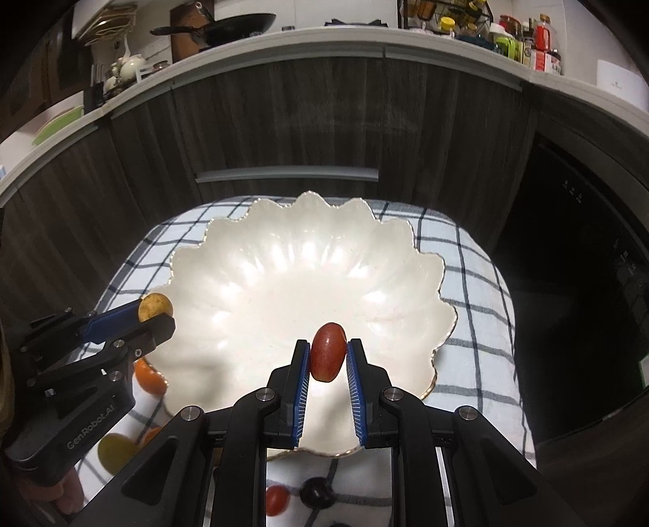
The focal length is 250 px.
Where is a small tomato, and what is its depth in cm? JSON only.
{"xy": [327, 358], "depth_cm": 11.3}
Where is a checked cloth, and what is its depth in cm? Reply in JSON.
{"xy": [467, 260], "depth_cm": 30.2}
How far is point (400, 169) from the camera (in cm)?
60.1
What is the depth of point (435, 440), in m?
0.062
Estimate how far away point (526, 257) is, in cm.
49.2
